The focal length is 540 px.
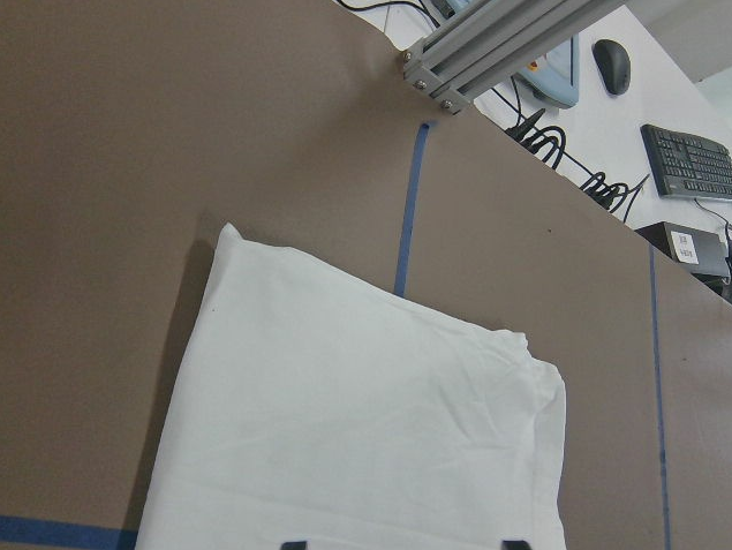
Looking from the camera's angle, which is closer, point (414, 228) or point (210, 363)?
point (210, 363)

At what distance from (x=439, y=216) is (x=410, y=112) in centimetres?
9.3

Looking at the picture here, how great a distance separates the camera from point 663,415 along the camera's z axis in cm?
61.2

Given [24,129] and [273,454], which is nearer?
[24,129]

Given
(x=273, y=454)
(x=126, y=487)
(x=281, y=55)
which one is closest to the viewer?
(x=126, y=487)

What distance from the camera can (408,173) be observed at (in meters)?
0.443

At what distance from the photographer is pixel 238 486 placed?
294 millimetres

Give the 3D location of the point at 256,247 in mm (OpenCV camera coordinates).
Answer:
(-69, -17, 339)

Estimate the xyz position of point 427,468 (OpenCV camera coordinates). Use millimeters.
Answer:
(43, 137, 378)

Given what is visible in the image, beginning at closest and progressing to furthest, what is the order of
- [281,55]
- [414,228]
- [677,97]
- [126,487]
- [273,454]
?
[126,487] → [273,454] → [281,55] → [414,228] → [677,97]

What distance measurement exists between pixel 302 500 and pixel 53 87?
26.9 centimetres

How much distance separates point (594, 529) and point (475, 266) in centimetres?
26.3

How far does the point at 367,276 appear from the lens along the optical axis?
15.31 inches

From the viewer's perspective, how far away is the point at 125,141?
0.995 ft

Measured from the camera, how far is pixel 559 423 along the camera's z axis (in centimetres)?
48.0

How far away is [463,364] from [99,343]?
26.6 cm

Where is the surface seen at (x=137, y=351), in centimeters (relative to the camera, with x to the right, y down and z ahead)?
(-11.9, 4.0, 28.1)

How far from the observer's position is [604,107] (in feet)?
3.087

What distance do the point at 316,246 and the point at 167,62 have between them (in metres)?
0.147

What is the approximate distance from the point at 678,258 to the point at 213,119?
2.514 feet

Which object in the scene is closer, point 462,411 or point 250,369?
point 250,369

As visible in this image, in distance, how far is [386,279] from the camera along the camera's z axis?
400 millimetres

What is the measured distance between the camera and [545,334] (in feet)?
1.664
